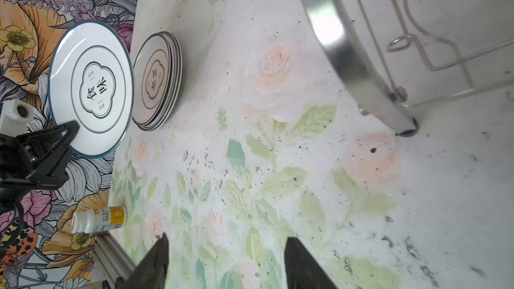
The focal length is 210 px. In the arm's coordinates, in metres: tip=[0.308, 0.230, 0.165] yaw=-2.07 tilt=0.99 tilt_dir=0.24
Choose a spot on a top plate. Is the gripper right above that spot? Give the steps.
Top plate: at (90, 72)
Spot straight below the gripper: (342, 209)
Offset right in the image ≈ -0.275 m
Offset up in the image ≈ 0.170 m
Image right, in the arm's axes = (cos(yaw), sin(yaw)) = (cos(-2.07), sin(-2.07)) = (-0.479, -0.878)
Image up, in the arm's axes = (-sin(yaw), cos(yaw)) = (0.878, -0.479)
Move = offset right × image right + offset up × image up = -0.275 × (-0.479, -0.878) + 0.170 × (0.878, -0.479) = (0.281, 0.160) m
Goal = tip + move = (0.308, 0.230) + (0.281, 0.160) = (0.589, 0.390) m
Length of the move = √(0.281² + 0.160²) = 0.323 m
Lined up (within 0.02 m)? 0.323 ≥ 0.02, so no
